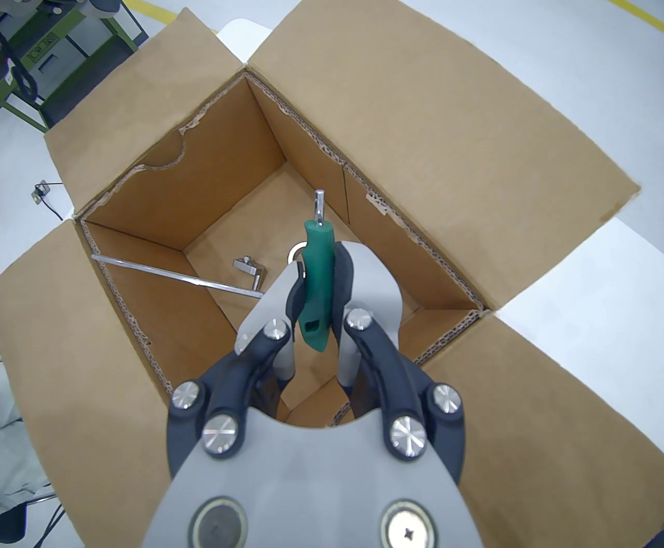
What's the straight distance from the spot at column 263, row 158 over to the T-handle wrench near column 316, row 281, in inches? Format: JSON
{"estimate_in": 11.1}
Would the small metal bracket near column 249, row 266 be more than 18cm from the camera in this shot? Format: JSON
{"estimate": true}
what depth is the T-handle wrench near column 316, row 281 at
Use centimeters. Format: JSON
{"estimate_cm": 12.2}
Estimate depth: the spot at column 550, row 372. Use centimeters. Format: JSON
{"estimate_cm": 12.7}
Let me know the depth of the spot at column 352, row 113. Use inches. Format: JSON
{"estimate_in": 7.6}
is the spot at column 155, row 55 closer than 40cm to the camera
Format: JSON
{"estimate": true}
